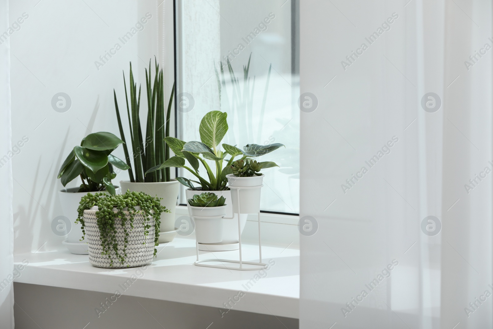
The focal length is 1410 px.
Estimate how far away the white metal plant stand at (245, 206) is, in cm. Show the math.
Endpoints: (230, 186), (230, 269)
Real size ≈ 14.6 cm
Size in the image = 269 − 186 = 83 px
Distance = focal length × real size / size in the image = 1410 × 14.6 / 83 = 248.0 cm
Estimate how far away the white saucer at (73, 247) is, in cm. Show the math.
Endpoints: (62, 243), (88, 247)
Real size ≈ 4.8 cm
Size in the image = √((88 − 62)² + (247 − 243)²) = 26 px
Distance = focal length × real size / size in the image = 1410 × 4.8 / 26 = 260.3 cm
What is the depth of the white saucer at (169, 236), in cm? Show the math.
Endpoints: (158, 238), (177, 233)
Real size ≈ 3.6 cm
Size in the image = √((177 − 158)² + (238 − 233)²) = 20 px
Distance = focal length × real size / size in the image = 1410 × 3.6 / 20 = 253.8 cm
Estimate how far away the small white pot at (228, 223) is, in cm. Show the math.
Endpoints: (216, 190), (216, 251)
Real size ≈ 11.1 cm
Size in the image = 251 − 190 = 61 px
Distance = focal length × real size / size in the image = 1410 × 11.1 / 61 = 256.6 cm
